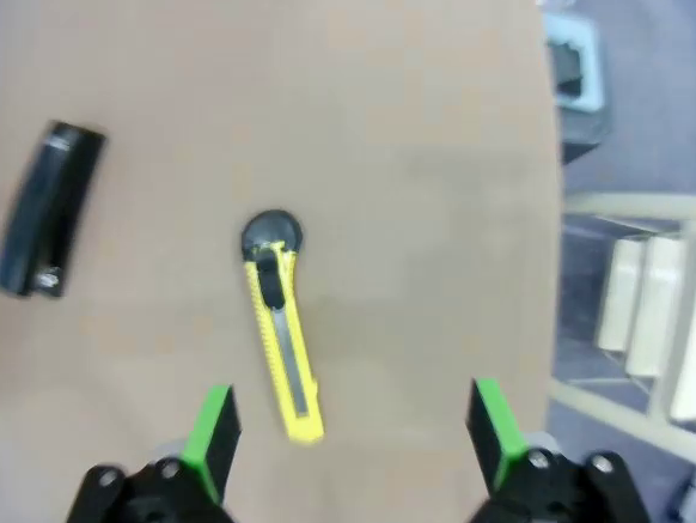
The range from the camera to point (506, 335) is 27.7 cm.
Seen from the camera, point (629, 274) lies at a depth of 95.2 cm.
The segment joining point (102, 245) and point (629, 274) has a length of 112.8 cm.
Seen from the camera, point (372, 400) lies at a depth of 27.6 cm.
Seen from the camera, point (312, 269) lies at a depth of 26.8 cm.
